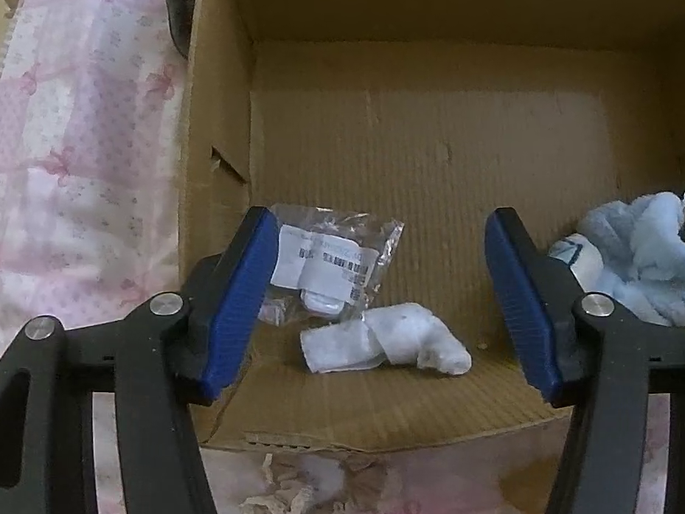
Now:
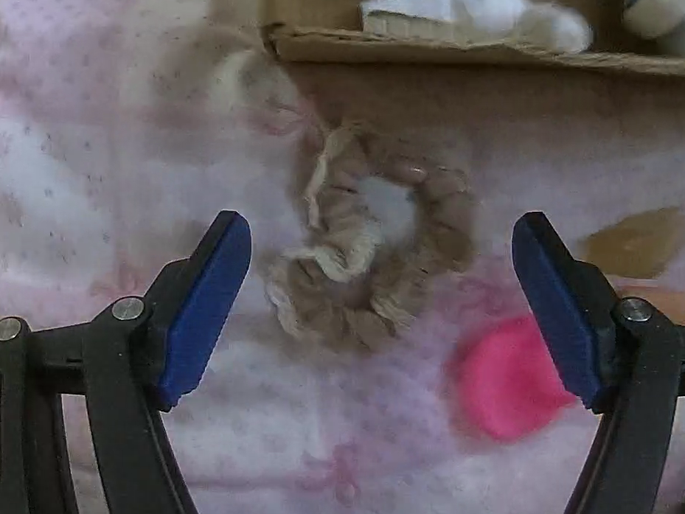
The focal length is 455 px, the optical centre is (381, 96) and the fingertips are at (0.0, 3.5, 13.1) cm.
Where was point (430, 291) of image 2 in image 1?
out of view
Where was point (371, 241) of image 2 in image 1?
[305, 498]
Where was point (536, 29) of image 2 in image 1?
[426, 358]
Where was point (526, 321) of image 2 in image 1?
out of view
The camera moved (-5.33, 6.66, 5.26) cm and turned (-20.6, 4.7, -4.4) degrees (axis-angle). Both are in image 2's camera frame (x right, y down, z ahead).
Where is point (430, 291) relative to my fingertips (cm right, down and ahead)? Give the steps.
Match in image 1: out of view, so can't triangulate
Estimated depth: about 14.2 cm
Right of the camera: about 1.6 cm
Down from the camera: about 6.6 cm
Offset = (right, down, depth) - fingertips = (1.6, 6.6, 14.2) - (0.0, 3.5, 13.1) = (1.6, 3.1, 1.1) cm
Would the fingertips close on that exact spot? no
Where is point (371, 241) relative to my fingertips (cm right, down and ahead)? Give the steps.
Match in image 1: (305, 498)
Lens distortion: too large to triangulate
Estimated depth: about 13.6 cm
Right of the camera: about -0.3 cm
Down from the camera: about 4.5 cm
Offset = (right, down, depth) - fingertips = (-0.3, 4.5, 13.6) - (0.0, 3.5, 13.1) = (-0.3, 1.0, 0.5) cm
Would the fingertips close on that exact spot? maybe
